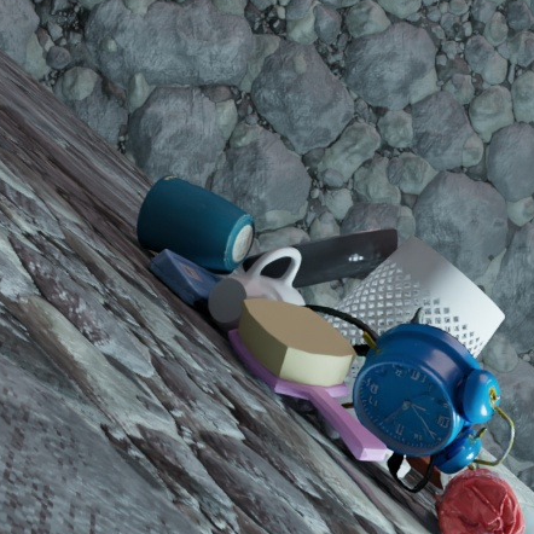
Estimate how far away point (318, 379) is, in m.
0.936
